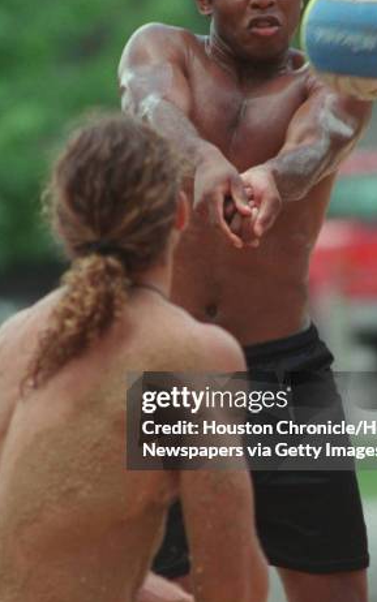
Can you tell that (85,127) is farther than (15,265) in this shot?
No

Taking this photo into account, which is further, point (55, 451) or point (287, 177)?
point (287, 177)

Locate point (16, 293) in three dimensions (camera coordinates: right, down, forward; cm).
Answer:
(-159, -7, 4132)

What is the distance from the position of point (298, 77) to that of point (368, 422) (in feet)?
4.38

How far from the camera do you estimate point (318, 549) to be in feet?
37.0

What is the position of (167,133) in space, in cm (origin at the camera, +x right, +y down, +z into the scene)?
(-5, -40, 1077)

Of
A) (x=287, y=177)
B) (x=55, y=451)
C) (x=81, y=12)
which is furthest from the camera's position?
(x=81, y=12)

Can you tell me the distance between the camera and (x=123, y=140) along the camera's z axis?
821cm

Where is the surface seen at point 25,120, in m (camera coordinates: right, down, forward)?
(-1.16, -1.28, 31.75)

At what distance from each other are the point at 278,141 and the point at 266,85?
0.57 ft

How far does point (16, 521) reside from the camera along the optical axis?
8.00 metres

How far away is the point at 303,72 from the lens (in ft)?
37.7

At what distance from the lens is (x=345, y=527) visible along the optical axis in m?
11.4

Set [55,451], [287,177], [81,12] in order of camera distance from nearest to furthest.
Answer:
[55,451]
[287,177]
[81,12]

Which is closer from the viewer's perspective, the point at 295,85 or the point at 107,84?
the point at 295,85

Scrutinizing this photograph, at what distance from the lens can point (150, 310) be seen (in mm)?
8196

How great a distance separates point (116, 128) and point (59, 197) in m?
0.17

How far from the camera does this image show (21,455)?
8.08 meters

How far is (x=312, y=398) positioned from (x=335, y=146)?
75 cm

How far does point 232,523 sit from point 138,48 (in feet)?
11.9

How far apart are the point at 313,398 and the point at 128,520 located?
3.41 meters

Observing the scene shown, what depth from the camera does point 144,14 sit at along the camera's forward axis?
32.1 m

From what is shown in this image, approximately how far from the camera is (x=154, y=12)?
31.6 metres
